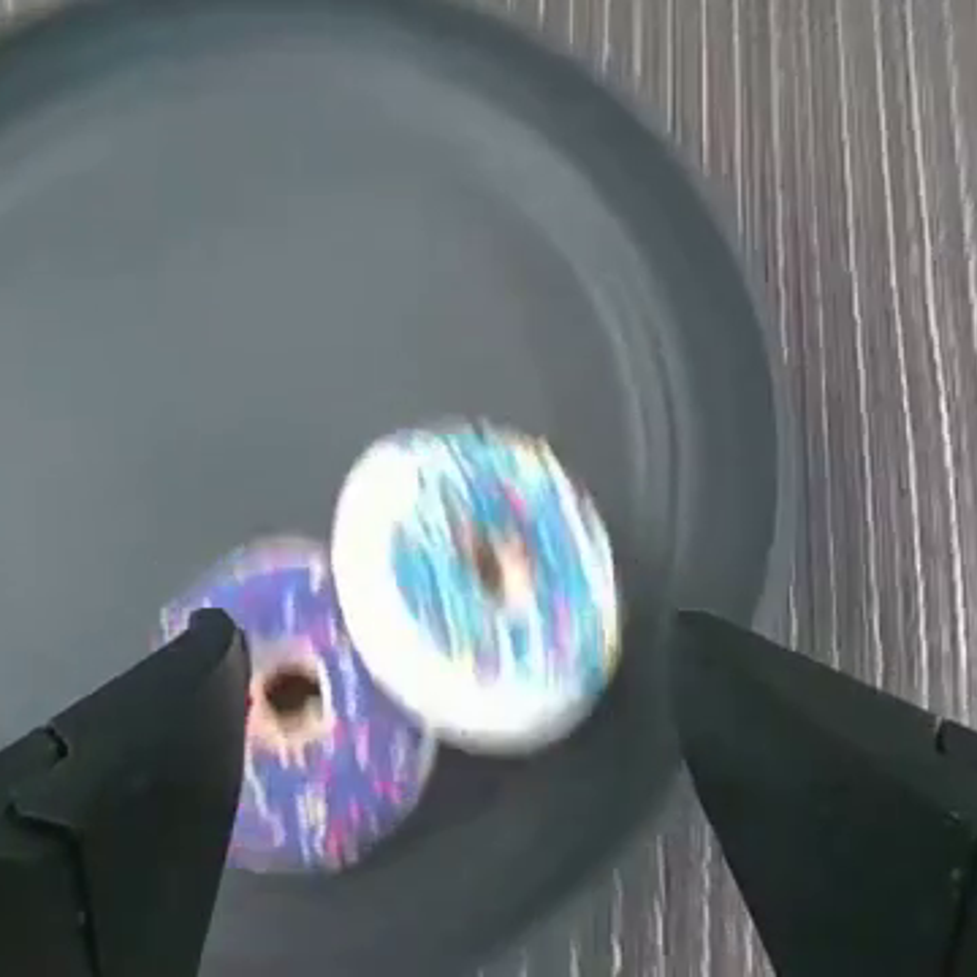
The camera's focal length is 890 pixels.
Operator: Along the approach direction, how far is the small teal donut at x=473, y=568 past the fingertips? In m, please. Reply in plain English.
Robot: 0.023 meters or so.
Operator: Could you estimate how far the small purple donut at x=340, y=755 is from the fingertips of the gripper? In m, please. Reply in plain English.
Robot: It's 0.038 meters.
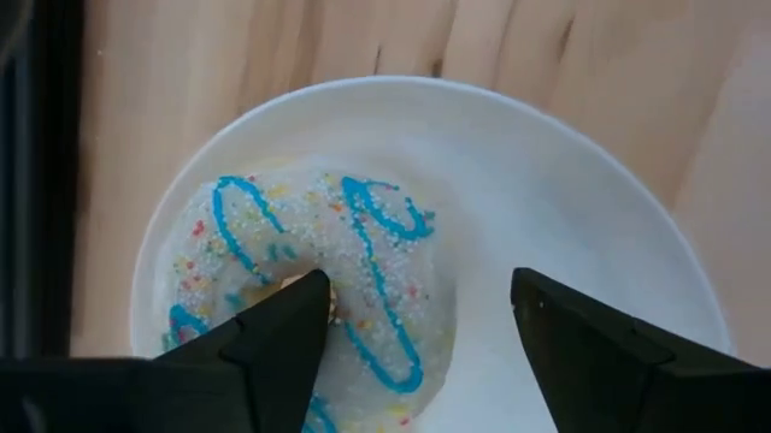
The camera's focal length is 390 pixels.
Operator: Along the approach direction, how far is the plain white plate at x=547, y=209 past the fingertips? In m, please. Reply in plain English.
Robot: 0.005 meters or so.
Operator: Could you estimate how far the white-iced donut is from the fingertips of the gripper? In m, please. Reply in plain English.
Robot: It's 0.044 meters.
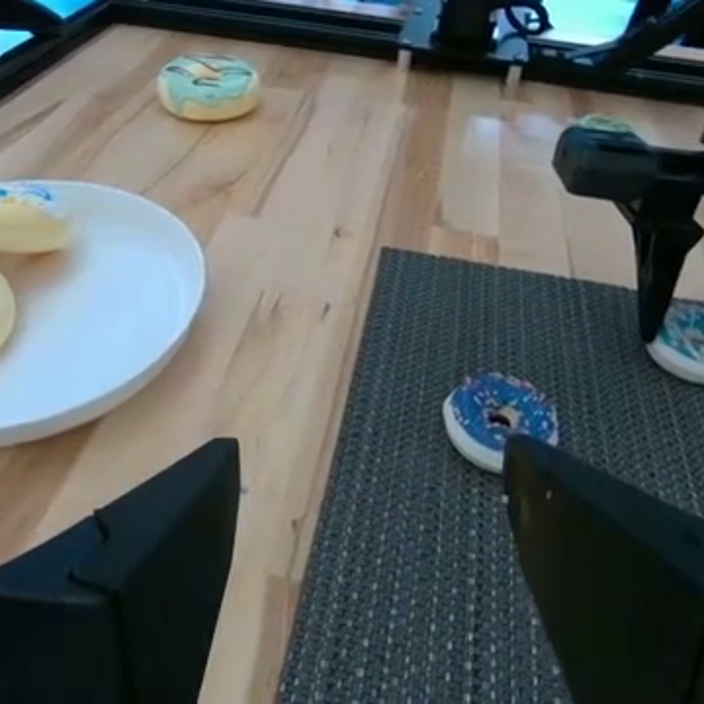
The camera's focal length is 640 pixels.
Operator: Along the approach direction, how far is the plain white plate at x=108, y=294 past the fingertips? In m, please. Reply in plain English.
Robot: 0.230 meters or so.
